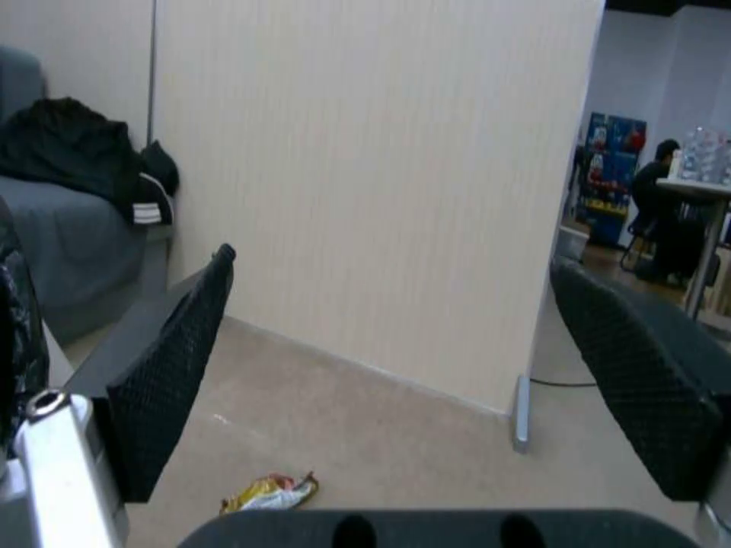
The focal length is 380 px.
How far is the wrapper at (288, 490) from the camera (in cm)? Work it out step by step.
Physical size ≈ 15.5 cm
Edge pixels: (235, 495), (319, 488)
Size in pixels = sqrt((319 - 235)^2 + (495 - 488)^2) = 84 px
Distance from the camera = focal length * physical size / size in pixels = 380 * 15.5 / 84 = 70.1 cm
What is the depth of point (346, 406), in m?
0.992
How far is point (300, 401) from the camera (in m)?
0.971
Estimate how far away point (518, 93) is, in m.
1.000
